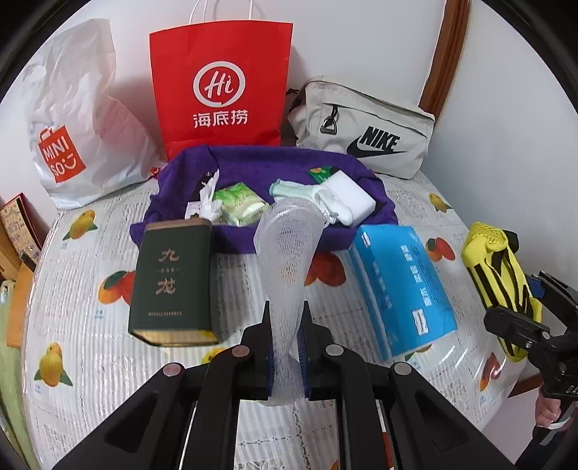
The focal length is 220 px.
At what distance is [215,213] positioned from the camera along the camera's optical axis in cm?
26.4

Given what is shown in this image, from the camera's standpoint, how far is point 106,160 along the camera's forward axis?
0.241 m

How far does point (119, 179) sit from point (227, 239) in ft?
0.797

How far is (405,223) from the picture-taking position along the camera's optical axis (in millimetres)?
353

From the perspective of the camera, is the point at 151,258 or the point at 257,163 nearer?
the point at 151,258

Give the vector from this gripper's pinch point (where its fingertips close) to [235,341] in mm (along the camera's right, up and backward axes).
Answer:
(-51, -58, -80)

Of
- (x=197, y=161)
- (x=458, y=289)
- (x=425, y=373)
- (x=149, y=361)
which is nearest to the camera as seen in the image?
(x=149, y=361)

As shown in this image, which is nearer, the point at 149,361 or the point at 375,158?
the point at 149,361

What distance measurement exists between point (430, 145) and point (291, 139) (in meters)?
0.482

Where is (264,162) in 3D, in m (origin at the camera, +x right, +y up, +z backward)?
(-0.038, 0.165, -0.387)

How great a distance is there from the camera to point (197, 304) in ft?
0.550

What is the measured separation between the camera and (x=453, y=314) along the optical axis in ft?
0.637

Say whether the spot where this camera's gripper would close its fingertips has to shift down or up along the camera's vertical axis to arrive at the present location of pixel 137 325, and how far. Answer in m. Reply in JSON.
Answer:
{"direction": "down", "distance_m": 0.027}

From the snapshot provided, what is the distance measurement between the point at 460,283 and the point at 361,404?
36.6 cm

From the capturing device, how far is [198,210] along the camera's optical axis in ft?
0.967

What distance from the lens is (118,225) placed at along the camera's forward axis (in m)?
0.275

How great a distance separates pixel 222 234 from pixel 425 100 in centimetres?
71.4

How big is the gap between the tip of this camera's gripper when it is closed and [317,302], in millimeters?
128

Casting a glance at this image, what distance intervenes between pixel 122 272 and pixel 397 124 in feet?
1.827

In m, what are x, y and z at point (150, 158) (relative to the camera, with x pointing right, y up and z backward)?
(-0.252, 0.173, -0.332)

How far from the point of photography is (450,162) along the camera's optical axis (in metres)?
0.507

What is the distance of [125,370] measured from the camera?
0.546ft

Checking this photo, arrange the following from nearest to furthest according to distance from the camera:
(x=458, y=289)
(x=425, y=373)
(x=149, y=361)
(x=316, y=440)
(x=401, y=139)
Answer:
1. (x=316, y=440)
2. (x=149, y=361)
3. (x=425, y=373)
4. (x=458, y=289)
5. (x=401, y=139)

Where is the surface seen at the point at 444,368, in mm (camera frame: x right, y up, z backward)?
(207, -152, -204)

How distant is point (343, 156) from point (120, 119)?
41.1 centimetres

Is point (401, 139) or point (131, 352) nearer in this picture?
point (131, 352)

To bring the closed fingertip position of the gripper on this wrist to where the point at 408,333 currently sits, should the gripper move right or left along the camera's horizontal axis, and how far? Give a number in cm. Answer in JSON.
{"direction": "right", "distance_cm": 11.7}
